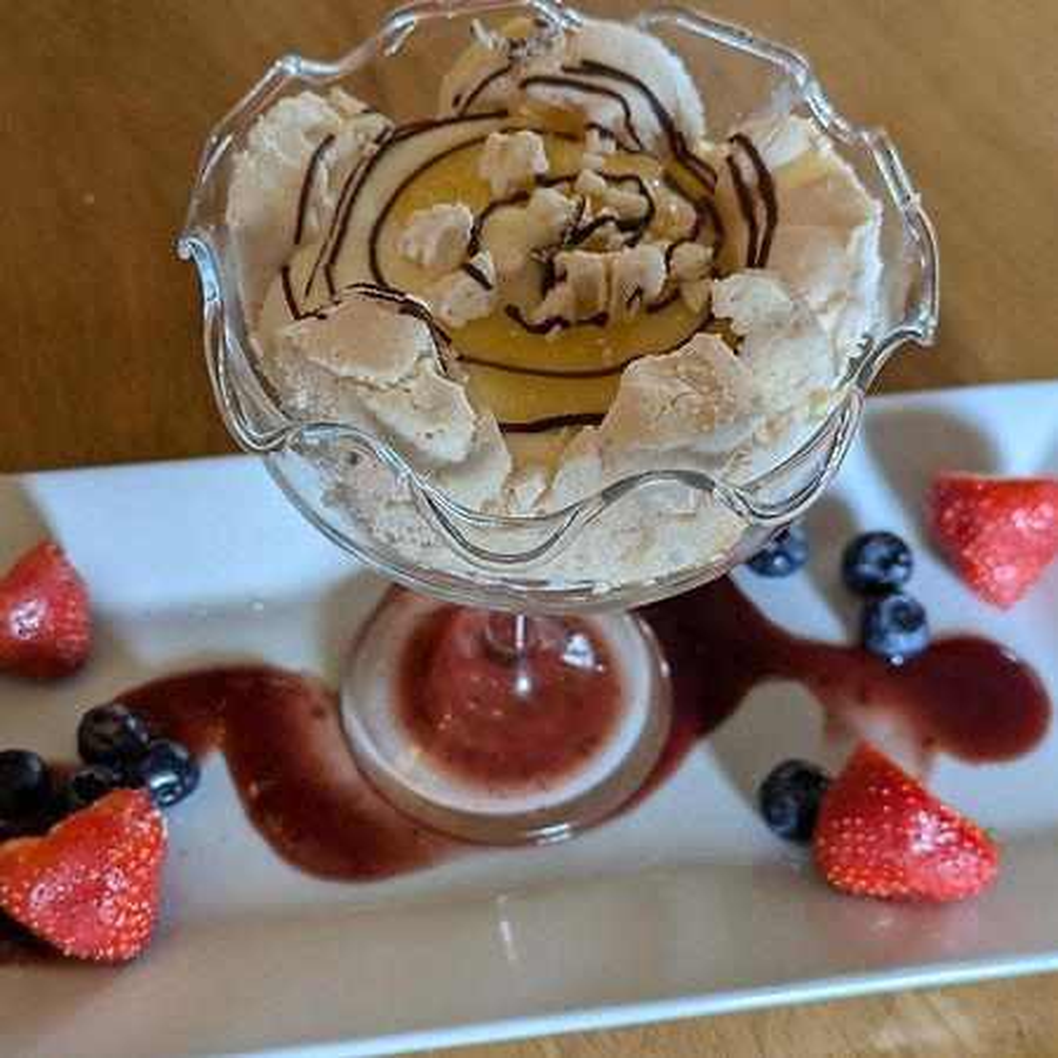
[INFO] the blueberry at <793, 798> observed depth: 16.3 inches
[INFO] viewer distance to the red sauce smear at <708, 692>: 17.3 inches
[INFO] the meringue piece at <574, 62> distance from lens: 15.7 inches
